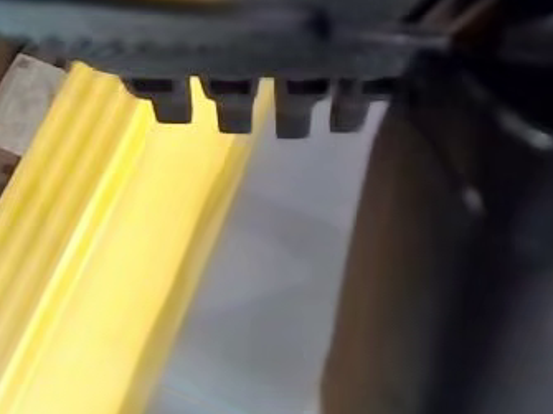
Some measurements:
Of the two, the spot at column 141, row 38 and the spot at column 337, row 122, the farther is the spot at column 337, row 122.
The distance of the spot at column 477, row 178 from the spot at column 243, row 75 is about 4.8 centimetres.
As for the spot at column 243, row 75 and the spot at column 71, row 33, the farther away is the spot at column 243, row 75.
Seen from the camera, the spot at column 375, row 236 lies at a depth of 6.5 centimetres.
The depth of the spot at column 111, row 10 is 5.6 centimetres.
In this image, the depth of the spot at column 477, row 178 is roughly 4.9 centimetres.
